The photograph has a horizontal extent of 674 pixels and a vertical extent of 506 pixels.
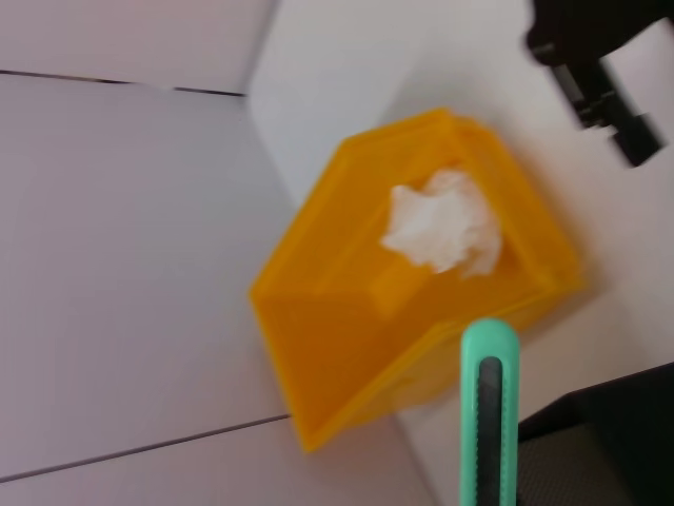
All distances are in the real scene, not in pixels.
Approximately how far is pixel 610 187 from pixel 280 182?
393 mm

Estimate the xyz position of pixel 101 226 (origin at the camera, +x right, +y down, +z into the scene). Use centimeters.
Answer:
(-20.1, -2.6, 56.8)

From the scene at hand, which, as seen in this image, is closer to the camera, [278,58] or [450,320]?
[450,320]

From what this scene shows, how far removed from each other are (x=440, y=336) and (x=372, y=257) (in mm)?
189

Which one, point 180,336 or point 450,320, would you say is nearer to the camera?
point 450,320

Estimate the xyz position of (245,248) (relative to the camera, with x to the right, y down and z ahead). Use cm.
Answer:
(-8.1, -0.7, 62.3)

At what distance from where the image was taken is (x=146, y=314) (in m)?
0.530

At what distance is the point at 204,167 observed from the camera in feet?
2.206

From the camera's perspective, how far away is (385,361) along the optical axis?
1.766ft

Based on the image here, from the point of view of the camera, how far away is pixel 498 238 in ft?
1.362

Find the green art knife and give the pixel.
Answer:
(491,420)

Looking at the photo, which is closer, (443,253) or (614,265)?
(614,265)

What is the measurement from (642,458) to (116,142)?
53.9 centimetres

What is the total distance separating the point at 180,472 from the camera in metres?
0.460

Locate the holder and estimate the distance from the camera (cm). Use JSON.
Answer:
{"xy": [616, 444], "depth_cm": 27.9}

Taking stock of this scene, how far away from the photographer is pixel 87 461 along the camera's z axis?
0.441m

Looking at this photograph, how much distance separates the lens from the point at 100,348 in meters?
0.494

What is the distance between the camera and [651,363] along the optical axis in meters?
0.371

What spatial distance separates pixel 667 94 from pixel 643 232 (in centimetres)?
7.7

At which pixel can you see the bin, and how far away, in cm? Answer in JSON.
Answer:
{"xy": [348, 348], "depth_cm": 52.8}
